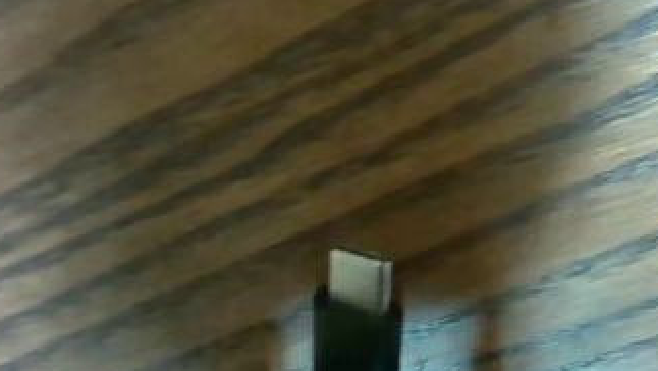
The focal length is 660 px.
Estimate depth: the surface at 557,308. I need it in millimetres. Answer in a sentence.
From the viewpoint of this photo, the surface at 557,308 is 88 mm away.
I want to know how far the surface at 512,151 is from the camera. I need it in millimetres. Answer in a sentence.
The photo places the surface at 512,151 at a depth of 81 mm.
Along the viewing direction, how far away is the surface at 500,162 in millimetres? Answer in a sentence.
The distance between the lens and the surface at 500,162 is 81 mm.
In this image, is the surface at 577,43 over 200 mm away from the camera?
no
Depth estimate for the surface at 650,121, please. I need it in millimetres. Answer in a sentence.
The surface at 650,121 has a depth from the camera of 78 mm.
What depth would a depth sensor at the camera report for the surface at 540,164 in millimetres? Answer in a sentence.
The distance from the camera to the surface at 540,164 is 81 mm.
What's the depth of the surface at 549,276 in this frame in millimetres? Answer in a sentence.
The surface at 549,276 lies at roughly 86 mm from the camera.
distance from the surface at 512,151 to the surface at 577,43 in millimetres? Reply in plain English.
Straight-line distance, the surface at 512,151 to the surface at 577,43: 15 mm.
